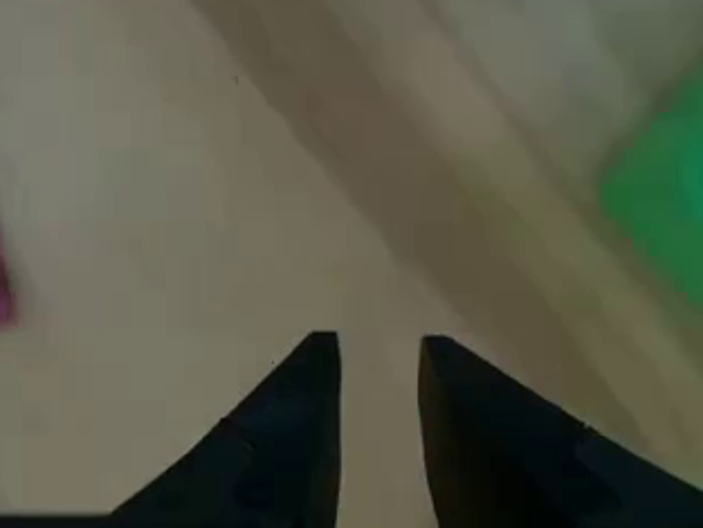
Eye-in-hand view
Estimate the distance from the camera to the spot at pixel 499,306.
Roughly 200 millimetres.

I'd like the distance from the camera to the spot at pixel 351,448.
Close to 193 millimetres.

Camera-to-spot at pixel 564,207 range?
203 millimetres, roughly.

